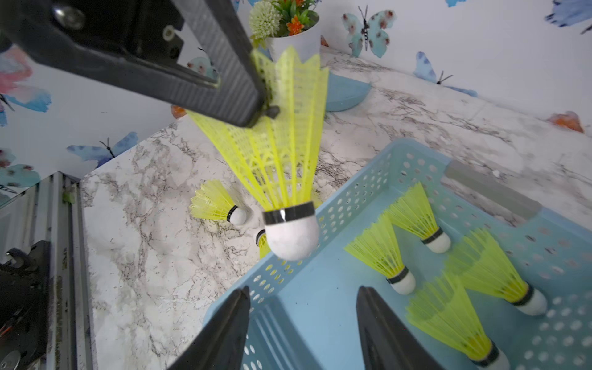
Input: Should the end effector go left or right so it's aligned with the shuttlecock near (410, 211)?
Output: right
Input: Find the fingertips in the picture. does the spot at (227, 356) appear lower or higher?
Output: lower
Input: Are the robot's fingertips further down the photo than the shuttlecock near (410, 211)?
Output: yes
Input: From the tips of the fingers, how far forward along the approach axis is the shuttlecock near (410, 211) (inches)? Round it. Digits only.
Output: 6
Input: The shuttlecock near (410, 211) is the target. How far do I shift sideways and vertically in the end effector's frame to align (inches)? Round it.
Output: right by 5, then down by 2
